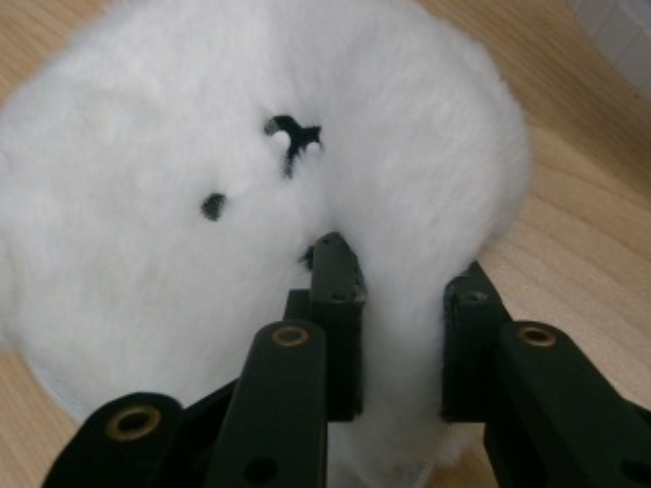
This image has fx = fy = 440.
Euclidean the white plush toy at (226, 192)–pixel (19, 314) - 53 mm
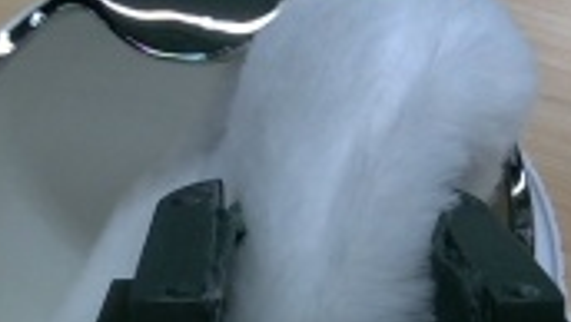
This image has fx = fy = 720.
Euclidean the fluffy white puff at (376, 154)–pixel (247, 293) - 23 mm
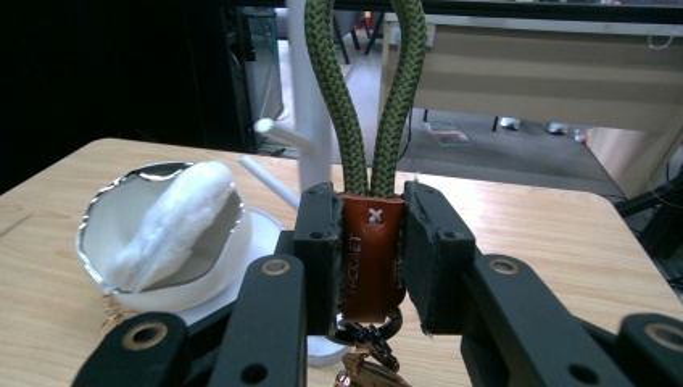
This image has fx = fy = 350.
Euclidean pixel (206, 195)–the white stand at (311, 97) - 122 mm
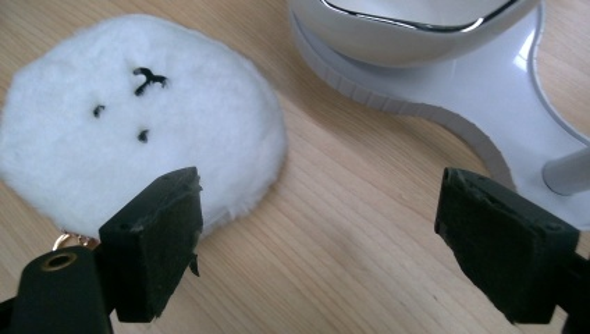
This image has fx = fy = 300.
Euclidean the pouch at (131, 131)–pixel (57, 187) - 41 mm
